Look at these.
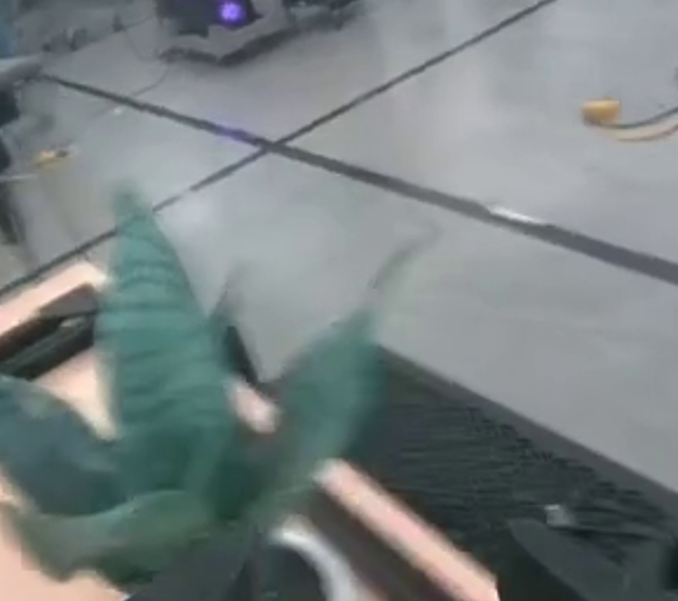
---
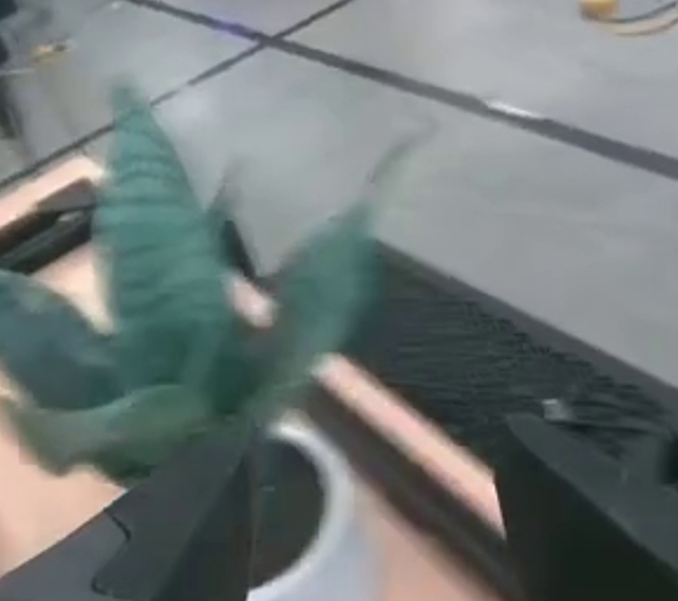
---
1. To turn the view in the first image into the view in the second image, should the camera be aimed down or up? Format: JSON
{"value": "down"}
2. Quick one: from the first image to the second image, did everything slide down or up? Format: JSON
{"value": "up"}
